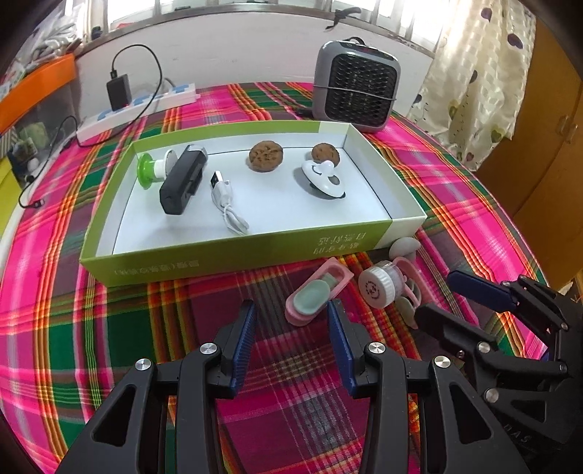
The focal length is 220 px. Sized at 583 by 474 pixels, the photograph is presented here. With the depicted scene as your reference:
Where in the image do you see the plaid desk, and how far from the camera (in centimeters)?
[109,328], 10.6 centimeters

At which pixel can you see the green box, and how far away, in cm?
(219,255), 12.1 cm

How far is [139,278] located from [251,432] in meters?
0.114

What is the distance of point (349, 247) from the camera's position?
0.149m

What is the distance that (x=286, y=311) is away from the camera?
4.61 inches

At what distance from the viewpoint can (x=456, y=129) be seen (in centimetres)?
56.1

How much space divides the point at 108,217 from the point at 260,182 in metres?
0.135

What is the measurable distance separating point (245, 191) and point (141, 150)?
0.127 metres

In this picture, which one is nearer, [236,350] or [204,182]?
[236,350]

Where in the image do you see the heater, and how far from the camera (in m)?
(357, 88), 0.227 m

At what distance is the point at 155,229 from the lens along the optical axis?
0.152 metres

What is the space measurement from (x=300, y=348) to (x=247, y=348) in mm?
39

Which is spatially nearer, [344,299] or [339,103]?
[344,299]

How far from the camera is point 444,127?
1.797ft

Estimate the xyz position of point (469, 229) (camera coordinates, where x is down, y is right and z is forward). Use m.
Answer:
(-0.022, 0.207, 0.202)

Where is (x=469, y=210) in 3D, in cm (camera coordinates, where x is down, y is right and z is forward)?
(-5.0, 23.6, 22.5)

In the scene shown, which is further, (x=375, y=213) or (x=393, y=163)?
(x=393, y=163)

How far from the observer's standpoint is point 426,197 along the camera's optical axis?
0.722 feet

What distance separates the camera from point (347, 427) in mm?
94

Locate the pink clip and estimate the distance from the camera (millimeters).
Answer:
(317, 292), 118 millimeters

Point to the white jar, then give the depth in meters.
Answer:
(377,288), 0.125 meters

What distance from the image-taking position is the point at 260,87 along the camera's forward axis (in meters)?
0.393
